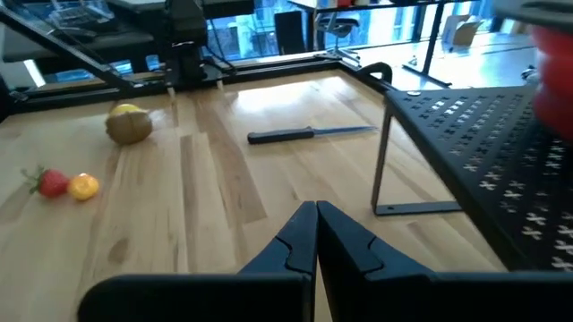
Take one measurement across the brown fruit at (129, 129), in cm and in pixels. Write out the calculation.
True size ~ 4.8 cm
Edge pixels: (127, 113), (131, 143)
Size in pixels = sqrt((131 - 127)**2 + (143 - 113)**2) = 30 px
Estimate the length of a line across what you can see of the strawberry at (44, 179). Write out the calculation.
True size ~ 3.0 cm
Edge pixels: (41, 193), (47, 169)
Size in pixels = sqrt((47 - 41)**2 + (193 - 169)**2) = 25 px
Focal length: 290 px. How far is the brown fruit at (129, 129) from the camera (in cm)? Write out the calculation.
Distance from the camera = focal length * true size / size in pixels = 290 * 4.8 / 30 = 46.4 cm
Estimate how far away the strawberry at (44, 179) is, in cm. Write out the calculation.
Distance from the camera = focal length * true size / size in pixels = 290 * 3.0 / 25 = 34.8 cm
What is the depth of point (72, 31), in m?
0.776
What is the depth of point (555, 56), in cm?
15.0
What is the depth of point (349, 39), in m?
3.595
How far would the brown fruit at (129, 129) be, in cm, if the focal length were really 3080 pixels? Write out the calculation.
Distance from the camera = focal length * true size / size in pixels = 3080 * 4.8 / 30 = 492.8 cm
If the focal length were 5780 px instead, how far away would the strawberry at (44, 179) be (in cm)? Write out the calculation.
Distance from the camera = focal length * true size / size in pixels = 5780 * 3.0 / 25 = 693.6 cm
